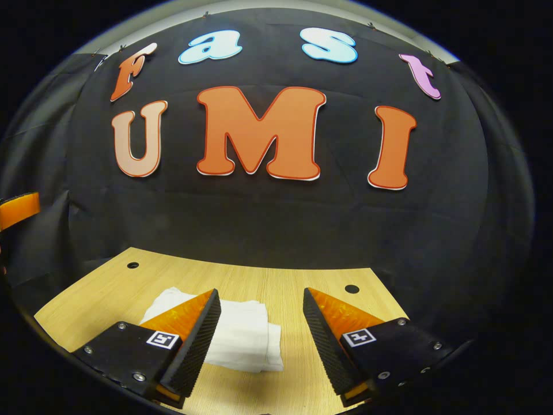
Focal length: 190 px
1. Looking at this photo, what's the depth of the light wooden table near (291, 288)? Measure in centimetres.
54.5 centimetres
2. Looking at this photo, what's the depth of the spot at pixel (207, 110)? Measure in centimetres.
44.8 centimetres
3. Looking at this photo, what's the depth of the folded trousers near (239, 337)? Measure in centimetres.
28.9 centimetres
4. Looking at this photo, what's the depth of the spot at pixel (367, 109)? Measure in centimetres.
43.4 centimetres
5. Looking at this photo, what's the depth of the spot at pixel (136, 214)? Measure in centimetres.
58.1 centimetres
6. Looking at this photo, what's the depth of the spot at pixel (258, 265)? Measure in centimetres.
64.4 centimetres
